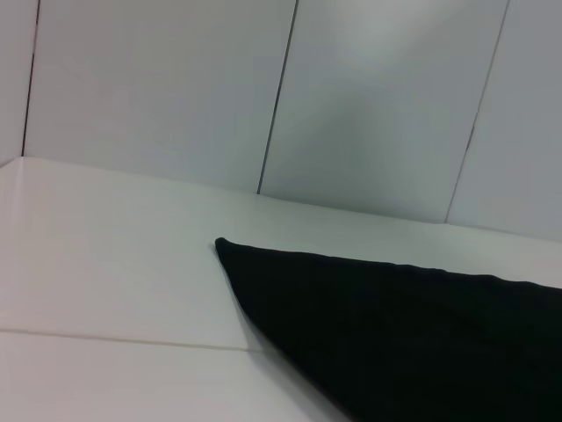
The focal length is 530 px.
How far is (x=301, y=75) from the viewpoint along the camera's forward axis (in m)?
0.928

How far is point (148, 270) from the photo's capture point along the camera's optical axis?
508 mm

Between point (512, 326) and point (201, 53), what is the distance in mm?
624

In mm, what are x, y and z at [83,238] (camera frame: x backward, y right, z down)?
(-557, -198, 25)

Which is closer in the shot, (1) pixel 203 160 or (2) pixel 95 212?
(2) pixel 95 212

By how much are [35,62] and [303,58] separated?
0.429m

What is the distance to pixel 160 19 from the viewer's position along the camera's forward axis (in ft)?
2.826

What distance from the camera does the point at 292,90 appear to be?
932 millimetres

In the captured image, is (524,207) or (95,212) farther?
(524,207)

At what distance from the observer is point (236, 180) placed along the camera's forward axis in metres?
0.955

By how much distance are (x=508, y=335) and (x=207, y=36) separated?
63.9cm

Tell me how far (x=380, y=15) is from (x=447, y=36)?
0.130 m

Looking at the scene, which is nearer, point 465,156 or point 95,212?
point 95,212

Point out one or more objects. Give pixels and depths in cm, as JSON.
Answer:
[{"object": "pale panelled wall", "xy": [369, 105], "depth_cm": 96.4}]

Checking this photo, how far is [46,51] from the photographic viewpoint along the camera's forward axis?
84.0cm

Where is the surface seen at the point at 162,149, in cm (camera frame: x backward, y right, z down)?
(-91.6, -19.2, -11.1)

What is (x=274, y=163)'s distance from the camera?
960 millimetres

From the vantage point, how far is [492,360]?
462 millimetres
